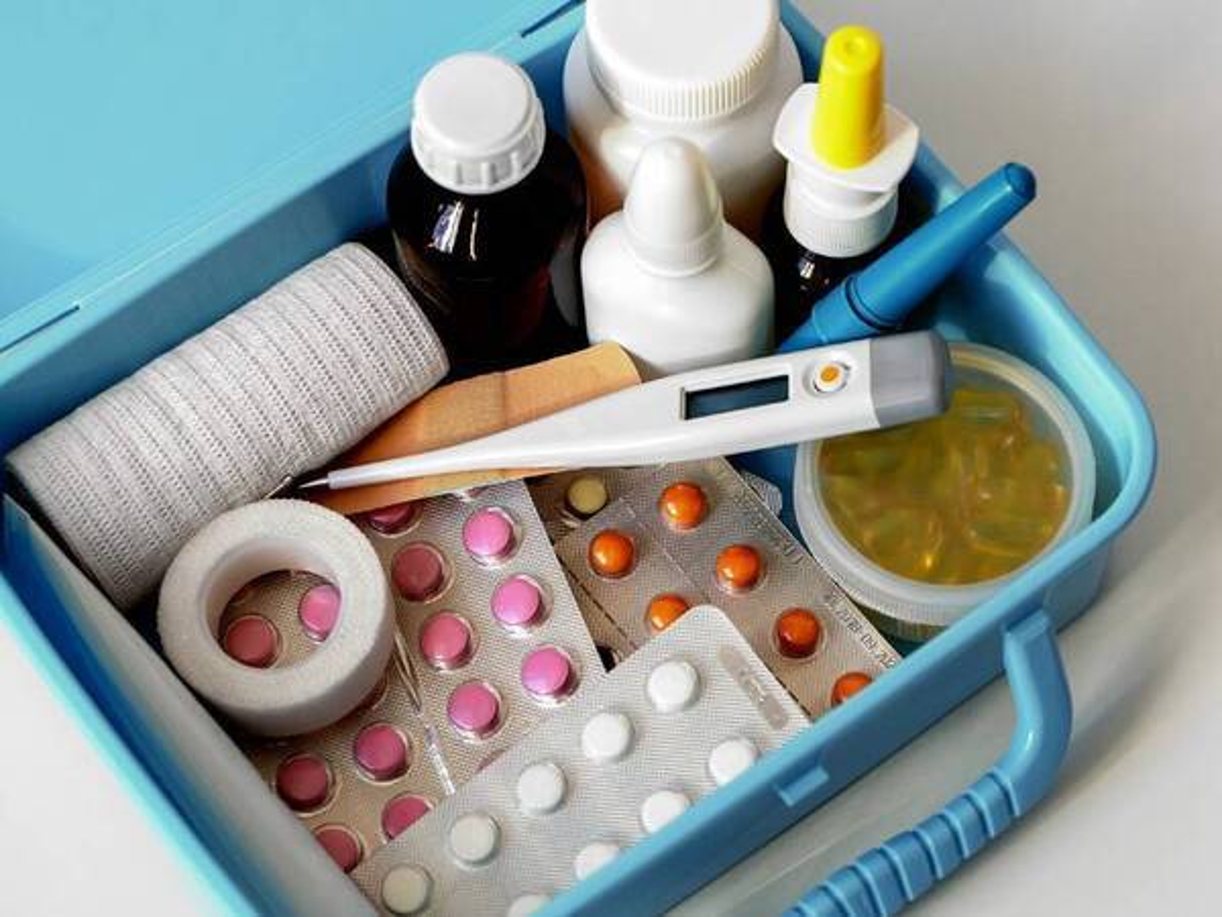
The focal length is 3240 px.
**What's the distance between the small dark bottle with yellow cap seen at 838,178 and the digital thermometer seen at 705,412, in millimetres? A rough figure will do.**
Estimated: 54 millimeters.

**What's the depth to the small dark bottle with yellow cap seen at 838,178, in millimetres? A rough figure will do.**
The small dark bottle with yellow cap seen at 838,178 sits about 630 millimeters away.

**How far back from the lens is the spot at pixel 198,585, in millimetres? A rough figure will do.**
Roughly 642 millimeters from the viewpoint.

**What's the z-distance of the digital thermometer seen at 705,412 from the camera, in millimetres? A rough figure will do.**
About 647 millimeters.

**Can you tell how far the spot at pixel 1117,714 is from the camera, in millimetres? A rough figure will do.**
Somewhere near 671 millimeters.

